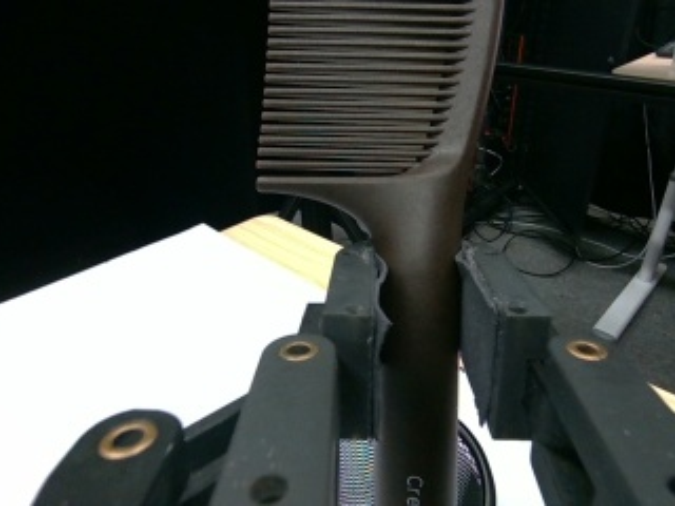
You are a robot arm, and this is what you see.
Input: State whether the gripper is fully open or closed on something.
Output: The gripper is closed around the handle of a comb.
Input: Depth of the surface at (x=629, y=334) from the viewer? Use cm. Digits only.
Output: 127.1
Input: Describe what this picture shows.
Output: A dark robotic gripper holds a dark brown comb upright by its handle above a white surface, with cables and a grey metal leg on the floor in the background.
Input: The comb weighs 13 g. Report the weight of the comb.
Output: The comb weighs 13 g.
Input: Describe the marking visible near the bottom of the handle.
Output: Pale lettering starting with "Cre"
